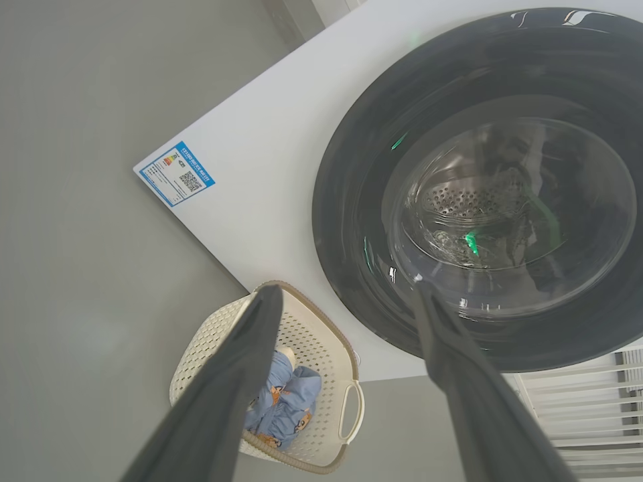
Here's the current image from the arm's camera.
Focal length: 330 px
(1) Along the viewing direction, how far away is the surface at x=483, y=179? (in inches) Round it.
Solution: 16 in.
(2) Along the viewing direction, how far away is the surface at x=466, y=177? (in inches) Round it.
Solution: 16 in.
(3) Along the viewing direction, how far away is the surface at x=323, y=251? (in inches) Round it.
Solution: 18 in.
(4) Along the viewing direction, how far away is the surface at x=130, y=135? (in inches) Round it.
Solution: 21 in.
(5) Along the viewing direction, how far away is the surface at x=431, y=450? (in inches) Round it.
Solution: 42 in.
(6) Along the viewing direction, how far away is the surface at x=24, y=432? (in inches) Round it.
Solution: 14 in.
